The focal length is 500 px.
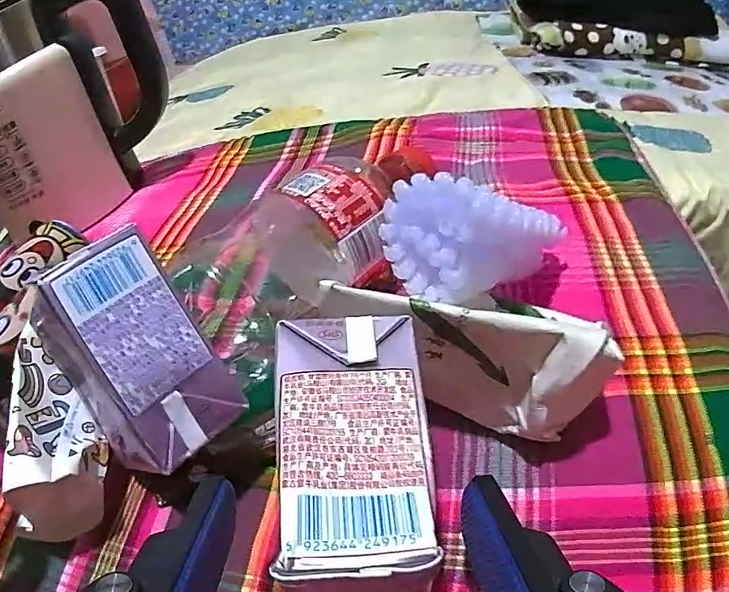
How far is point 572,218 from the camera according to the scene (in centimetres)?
25.2

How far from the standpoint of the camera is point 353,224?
19.7cm

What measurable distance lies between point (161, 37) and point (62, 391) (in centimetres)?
147.7

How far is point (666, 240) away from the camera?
228 millimetres

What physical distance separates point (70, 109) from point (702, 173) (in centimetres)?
59.7

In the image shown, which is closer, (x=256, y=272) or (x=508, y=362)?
(x=508, y=362)

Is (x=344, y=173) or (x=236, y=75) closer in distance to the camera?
(x=344, y=173)

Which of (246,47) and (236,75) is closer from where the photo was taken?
(236,75)

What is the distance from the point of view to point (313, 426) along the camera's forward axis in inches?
4.44

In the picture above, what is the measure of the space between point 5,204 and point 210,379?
0.337m

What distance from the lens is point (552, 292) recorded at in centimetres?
21.2

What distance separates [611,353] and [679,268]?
0.389 ft

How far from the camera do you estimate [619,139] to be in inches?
12.69

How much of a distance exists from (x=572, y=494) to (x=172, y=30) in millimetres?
1551

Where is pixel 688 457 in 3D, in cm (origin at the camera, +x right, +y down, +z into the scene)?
(11.1, 5.0, 13.7)

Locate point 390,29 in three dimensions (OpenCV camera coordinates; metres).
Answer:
(0.070, -0.667, 1.121)

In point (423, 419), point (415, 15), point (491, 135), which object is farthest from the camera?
point (415, 15)

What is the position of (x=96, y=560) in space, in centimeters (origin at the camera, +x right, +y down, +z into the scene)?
(-9.8, 9.3, 14.4)

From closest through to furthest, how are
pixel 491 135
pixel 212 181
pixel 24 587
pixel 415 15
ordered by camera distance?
pixel 24 587 → pixel 491 135 → pixel 212 181 → pixel 415 15

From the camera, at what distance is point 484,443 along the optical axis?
15.9 cm

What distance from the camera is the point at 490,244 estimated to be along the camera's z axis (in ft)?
0.490

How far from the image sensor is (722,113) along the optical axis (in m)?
0.564

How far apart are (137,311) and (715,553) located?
19.4cm
